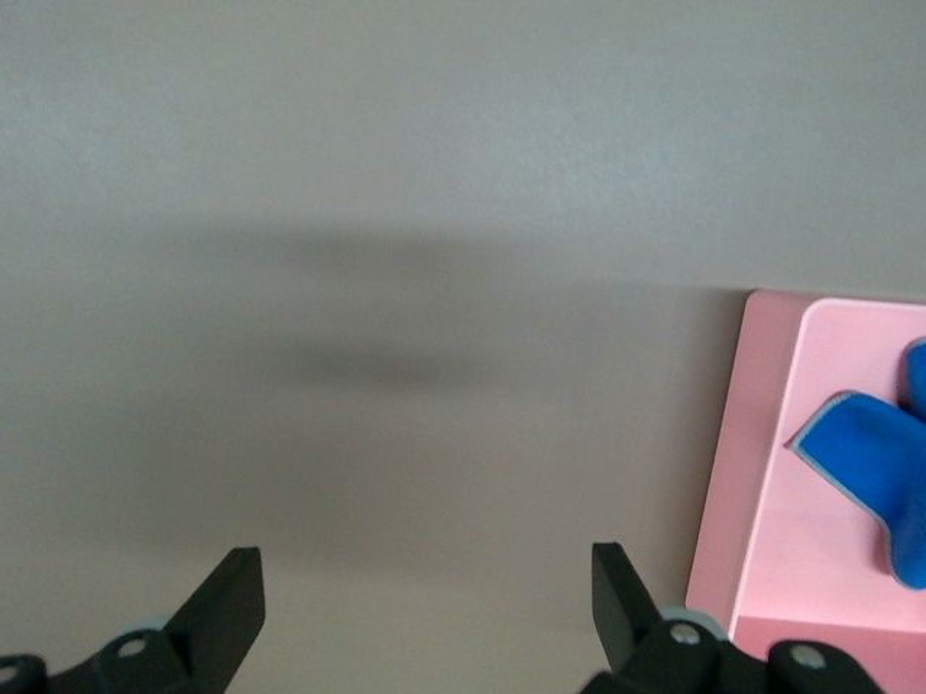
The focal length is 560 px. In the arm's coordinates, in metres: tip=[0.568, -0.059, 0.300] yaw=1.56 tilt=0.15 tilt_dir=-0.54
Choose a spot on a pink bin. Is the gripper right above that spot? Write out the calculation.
Pink bin: pixel (782, 477)
Going straight down, the gripper lands at: (478, 331)
Offset right in the picture ≈ 0.260 m
Offset up in the picture ≈ -0.130 m
Picture right, in the arm's axes = (cos(yaw), sin(yaw)) = (cos(1.56), sin(1.56)) = (0.011, 1.000)
Picture up, in the arm's axes = (-sin(yaw), cos(yaw)) = (-1.000, 0.011)
Move = offset right · picture right + offset up · picture up = 0.260 · (0.011, 1.000) + (-0.130) · (-1.000, 0.011) = (0.133, 0.259) m
Target = tip + move = (0.568, -0.059) + (0.133, 0.259) = (0.701, 0.200) m
Length of the move = √(0.133² + 0.259²) = 0.291 m
Lined up (within 0.02 m)? 0.291 ≥ 0.02, so no
